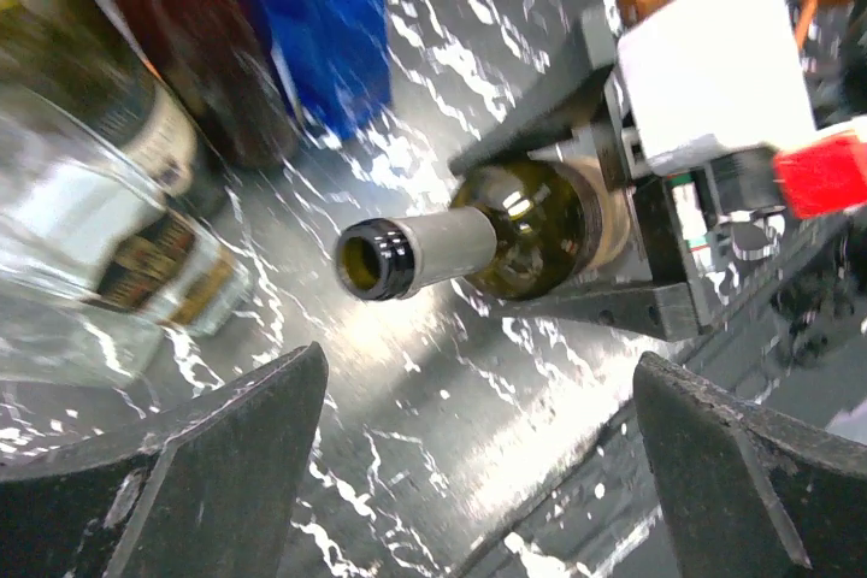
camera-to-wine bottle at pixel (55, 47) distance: 9 in
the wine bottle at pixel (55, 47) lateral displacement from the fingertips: left 7 in
